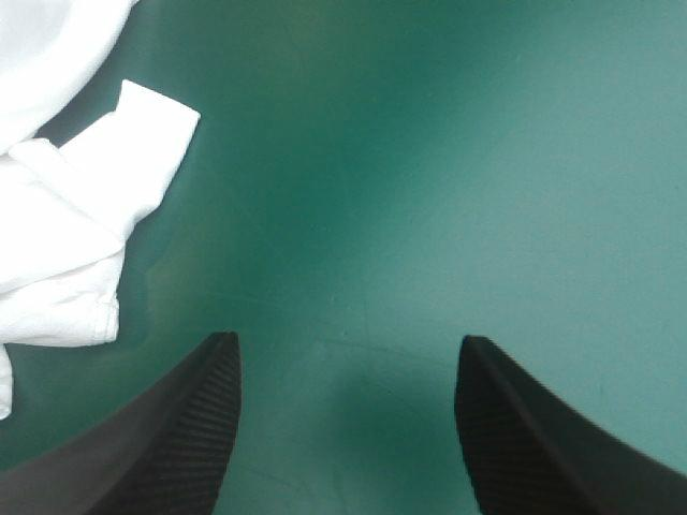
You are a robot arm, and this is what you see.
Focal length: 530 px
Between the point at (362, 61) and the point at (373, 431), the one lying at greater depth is the point at (362, 61).
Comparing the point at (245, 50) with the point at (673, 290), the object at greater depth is the point at (245, 50).
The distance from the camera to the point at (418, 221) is 24.9 centimeters.
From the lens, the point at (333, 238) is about 25.1 centimeters away.
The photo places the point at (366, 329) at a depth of 23.7 centimeters.
